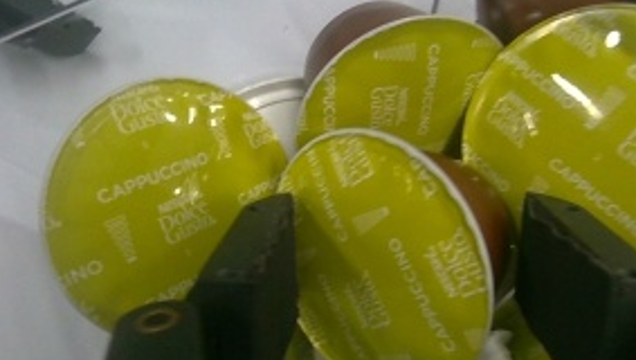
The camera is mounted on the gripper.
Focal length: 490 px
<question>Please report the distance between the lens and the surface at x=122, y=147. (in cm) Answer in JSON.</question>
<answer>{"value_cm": 9.2}</answer>
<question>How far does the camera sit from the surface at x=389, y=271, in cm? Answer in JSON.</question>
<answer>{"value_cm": 8.7}</answer>
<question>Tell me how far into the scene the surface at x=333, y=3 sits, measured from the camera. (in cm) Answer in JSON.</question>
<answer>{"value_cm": 20.9}</answer>
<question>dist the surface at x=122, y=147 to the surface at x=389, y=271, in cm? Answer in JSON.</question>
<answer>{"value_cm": 5.3}</answer>
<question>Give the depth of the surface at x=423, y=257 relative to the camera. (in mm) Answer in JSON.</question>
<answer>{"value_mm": 83}</answer>
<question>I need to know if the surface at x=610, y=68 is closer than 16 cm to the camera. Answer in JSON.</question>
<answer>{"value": true}</answer>
